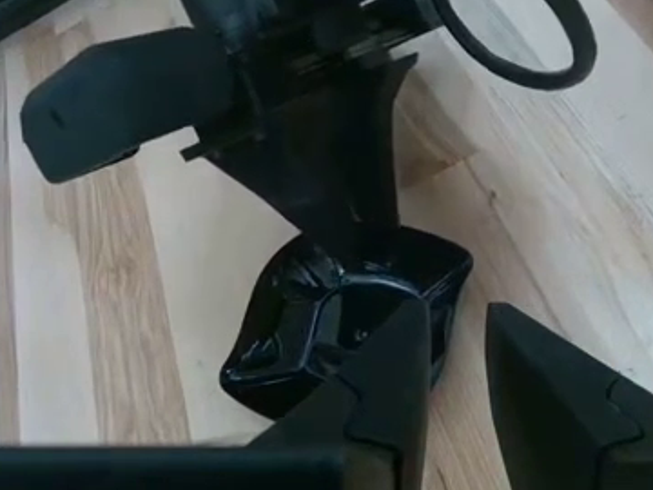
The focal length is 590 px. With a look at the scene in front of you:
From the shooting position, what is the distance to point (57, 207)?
367mm

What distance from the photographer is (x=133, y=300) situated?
0.32 m

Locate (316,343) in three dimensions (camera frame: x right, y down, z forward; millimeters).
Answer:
(-3, 39, 237)

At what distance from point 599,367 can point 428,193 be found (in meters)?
0.20

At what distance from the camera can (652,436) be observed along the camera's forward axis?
5.8 centimetres

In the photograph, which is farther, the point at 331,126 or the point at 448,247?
the point at 448,247

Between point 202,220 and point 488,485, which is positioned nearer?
point 488,485

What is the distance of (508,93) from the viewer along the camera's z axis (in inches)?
10.69

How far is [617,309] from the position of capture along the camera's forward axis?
21.6 centimetres

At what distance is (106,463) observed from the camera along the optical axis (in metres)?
0.04

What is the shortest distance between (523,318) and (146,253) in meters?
0.26

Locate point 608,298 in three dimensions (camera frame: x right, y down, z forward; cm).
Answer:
(10.9, 2.1, 21.9)

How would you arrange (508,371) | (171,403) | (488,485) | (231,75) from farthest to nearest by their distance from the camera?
(171,403) → (488,485) → (231,75) → (508,371)

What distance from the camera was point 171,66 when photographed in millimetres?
164

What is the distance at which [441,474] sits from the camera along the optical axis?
221 millimetres

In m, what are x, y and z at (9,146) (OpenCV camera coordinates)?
(-0.203, -0.065, 0.408)

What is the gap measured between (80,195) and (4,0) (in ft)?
0.64

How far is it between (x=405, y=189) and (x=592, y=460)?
0.22m

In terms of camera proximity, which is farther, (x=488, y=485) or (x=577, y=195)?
(x=577, y=195)

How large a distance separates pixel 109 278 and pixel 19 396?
7.2cm

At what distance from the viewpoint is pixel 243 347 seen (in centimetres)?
25.3

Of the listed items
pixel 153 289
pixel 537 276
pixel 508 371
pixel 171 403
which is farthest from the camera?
pixel 153 289

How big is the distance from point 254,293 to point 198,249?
0.06 m
